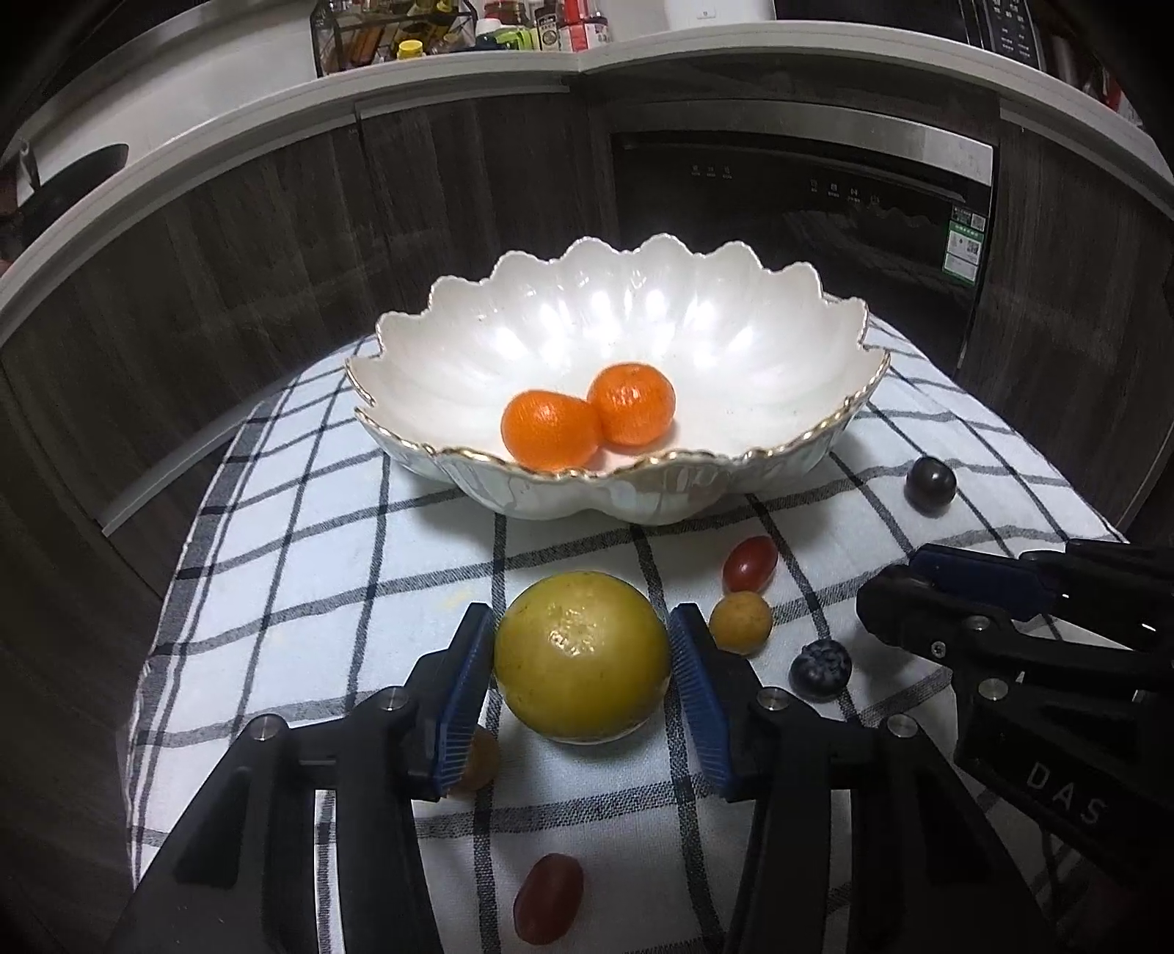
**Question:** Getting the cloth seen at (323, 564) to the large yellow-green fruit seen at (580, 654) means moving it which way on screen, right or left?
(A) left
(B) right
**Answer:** (B) right

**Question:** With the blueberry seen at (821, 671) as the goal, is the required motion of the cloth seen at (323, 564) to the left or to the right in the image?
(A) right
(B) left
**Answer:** (A) right

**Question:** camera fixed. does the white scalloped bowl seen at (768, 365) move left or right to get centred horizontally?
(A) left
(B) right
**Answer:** (A) left

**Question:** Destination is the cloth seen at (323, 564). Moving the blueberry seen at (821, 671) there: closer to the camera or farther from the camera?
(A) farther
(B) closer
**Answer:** (A) farther

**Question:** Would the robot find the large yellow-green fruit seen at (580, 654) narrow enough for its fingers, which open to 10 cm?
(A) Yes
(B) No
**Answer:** (A) Yes

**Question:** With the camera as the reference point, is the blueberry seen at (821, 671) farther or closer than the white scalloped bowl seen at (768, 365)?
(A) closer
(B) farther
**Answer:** (A) closer

